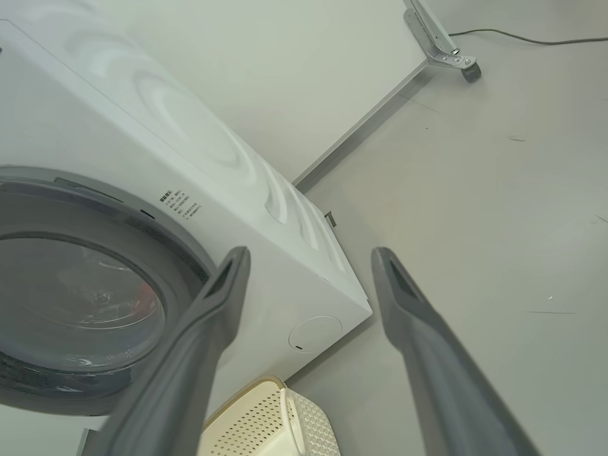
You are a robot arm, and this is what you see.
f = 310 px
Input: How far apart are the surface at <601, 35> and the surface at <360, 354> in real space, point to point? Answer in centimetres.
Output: 84.1
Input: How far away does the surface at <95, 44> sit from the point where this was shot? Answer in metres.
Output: 0.444
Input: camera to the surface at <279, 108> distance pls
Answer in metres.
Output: 0.956
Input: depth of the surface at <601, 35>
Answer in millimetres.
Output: 656
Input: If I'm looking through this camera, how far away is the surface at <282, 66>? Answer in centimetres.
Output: 90.1
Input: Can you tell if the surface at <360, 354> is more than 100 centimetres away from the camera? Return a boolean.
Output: false
